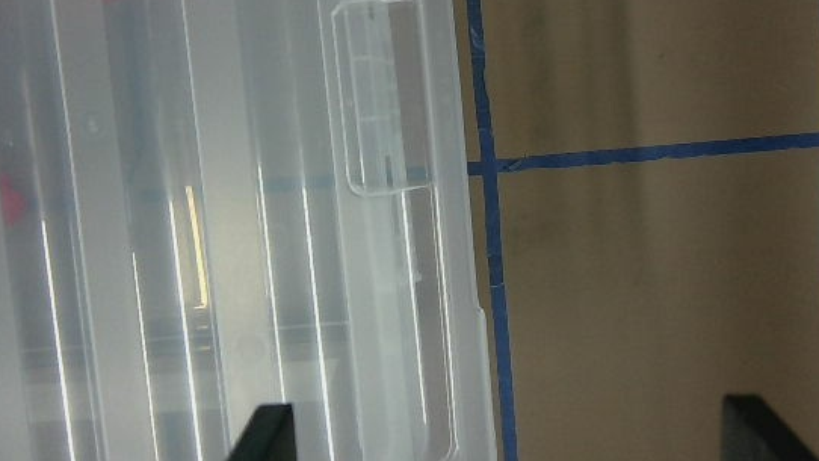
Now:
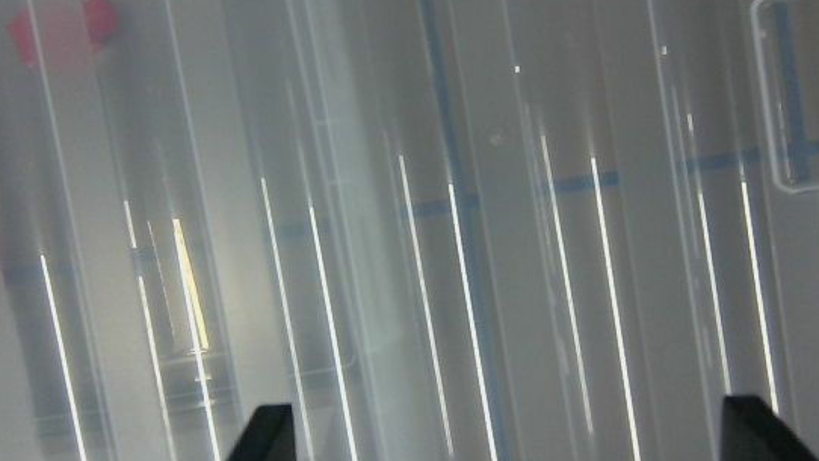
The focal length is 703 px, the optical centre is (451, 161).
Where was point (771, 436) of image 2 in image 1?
on the gripper
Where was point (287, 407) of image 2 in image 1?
on the gripper
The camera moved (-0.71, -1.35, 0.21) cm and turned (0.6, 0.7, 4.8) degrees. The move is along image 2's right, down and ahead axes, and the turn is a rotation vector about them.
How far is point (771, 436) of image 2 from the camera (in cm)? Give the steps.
Match in image 1: it moves with the camera, so can't triangulate
Depth by eye ≈ 13.0 cm
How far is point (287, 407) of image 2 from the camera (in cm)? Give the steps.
Match in image 1: it moves with the camera, so can't triangulate
Depth by eye ≈ 15.5 cm
